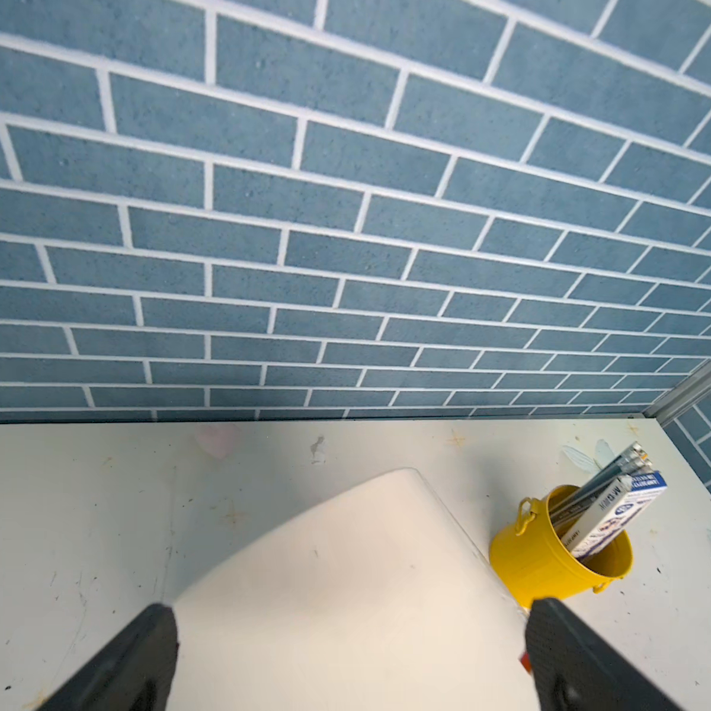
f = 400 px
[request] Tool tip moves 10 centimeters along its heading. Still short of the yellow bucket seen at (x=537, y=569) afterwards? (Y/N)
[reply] Y
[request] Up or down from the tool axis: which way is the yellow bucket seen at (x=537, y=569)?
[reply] down
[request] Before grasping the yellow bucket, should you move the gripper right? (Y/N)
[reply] Y
